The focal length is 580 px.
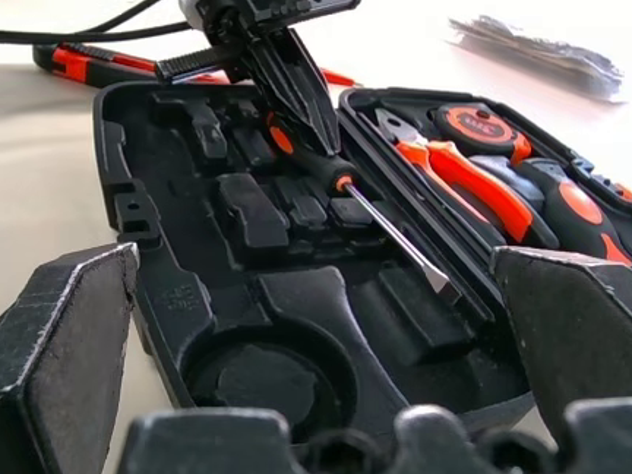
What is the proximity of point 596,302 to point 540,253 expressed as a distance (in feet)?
0.063

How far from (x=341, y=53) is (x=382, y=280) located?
361mm

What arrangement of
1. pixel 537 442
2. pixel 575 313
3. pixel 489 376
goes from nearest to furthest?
pixel 537 442 < pixel 575 313 < pixel 489 376

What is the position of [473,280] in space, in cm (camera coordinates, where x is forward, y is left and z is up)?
(24.5, -6.5, -1.8)

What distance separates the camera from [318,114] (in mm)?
308

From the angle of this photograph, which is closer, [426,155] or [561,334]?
[561,334]

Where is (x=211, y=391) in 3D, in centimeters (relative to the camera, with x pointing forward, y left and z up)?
(18.7, 3.4, -5.1)

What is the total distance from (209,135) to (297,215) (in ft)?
0.219

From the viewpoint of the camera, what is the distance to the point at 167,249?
22.3 centimetres

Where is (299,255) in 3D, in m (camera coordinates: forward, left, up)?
(0.255, 0.007, -0.008)

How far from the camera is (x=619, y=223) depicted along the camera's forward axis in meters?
0.322

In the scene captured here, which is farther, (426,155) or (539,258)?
(426,155)

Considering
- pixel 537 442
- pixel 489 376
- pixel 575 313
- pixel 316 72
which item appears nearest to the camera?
pixel 537 442

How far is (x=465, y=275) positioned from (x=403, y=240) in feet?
0.105

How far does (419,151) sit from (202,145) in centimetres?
11.7

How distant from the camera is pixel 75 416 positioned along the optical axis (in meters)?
0.066

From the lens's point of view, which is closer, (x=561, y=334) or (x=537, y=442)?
(x=537, y=442)

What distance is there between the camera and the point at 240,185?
26.6 centimetres

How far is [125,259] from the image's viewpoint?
0.095 meters

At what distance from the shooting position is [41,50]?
1.245 feet

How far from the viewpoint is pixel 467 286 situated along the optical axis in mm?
246

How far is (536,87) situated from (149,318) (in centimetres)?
53.4

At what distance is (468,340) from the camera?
9.15 inches
